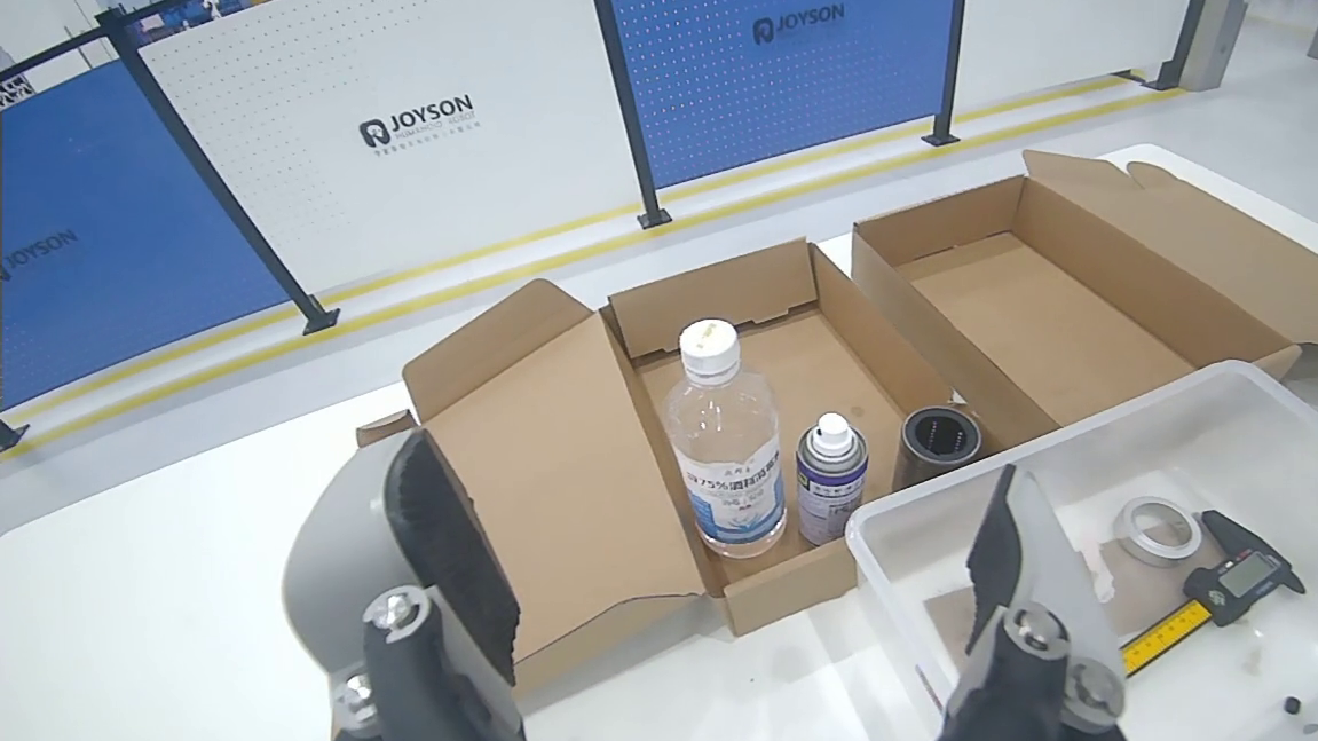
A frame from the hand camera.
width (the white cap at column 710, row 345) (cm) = 3
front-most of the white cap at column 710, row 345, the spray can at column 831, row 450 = white cap
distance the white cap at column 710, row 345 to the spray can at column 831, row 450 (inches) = 4
